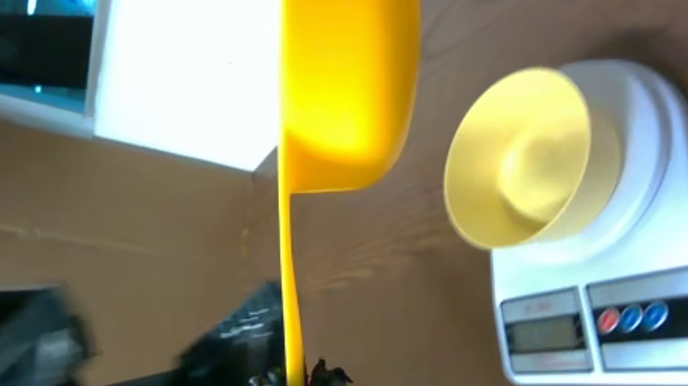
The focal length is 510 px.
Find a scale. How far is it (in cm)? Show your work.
Pixel: (618, 316)
Endpoints: (621, 61), (621, 385)
Size in pixels = 385 - 61 = 324 px
Real size ≈ 20.2 cm
Depth = focal length · real size / size in pixels = 510 · 20.2 / 324 = 31.8 cm
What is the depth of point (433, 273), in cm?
50.8
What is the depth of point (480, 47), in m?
0.502
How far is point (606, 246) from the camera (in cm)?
31.5
